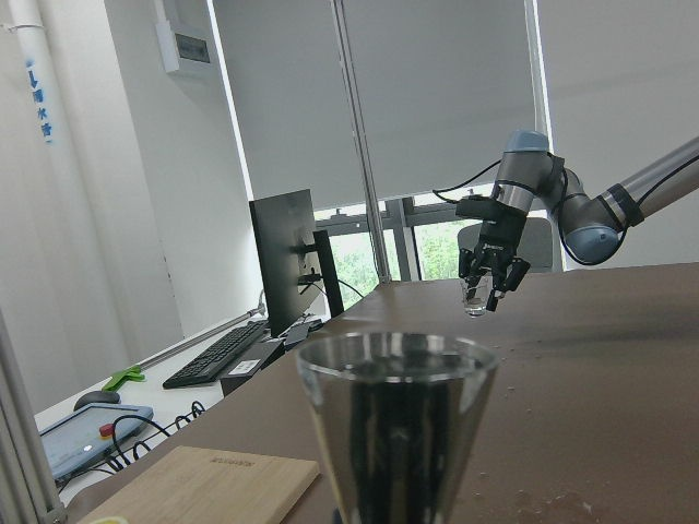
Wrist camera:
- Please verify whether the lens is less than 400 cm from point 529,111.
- Yes.
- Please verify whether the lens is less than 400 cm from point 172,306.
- Yes.
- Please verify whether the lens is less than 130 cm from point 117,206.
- No.
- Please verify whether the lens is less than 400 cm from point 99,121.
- Yes.
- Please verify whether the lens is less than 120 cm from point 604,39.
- No.
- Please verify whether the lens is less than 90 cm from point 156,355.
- No.
